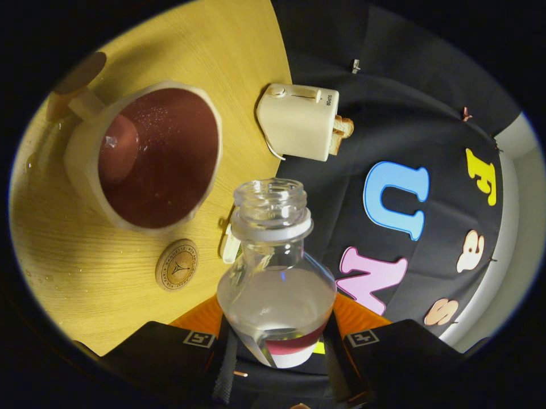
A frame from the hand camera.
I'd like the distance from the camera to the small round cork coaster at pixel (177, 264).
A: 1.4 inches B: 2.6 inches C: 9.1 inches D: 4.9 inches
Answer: C
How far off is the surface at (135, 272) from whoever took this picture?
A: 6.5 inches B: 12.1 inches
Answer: A
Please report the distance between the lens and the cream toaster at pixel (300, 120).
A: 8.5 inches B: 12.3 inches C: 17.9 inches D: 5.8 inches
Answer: B
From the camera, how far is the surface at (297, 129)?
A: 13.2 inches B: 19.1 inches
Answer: A
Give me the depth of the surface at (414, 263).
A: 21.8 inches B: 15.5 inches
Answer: A
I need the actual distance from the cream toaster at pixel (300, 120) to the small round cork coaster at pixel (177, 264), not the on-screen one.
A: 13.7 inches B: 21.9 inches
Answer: A
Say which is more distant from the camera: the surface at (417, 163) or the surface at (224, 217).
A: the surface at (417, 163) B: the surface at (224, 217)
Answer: A
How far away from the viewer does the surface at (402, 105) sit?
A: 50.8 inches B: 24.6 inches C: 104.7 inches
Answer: B
